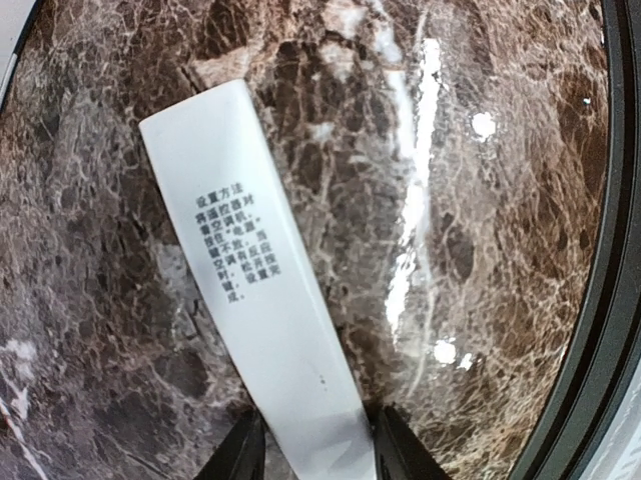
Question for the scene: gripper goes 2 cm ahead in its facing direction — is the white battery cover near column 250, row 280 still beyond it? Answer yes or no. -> no
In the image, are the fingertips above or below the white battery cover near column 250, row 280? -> below
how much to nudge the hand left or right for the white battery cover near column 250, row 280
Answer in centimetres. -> 1.7 cm to the left
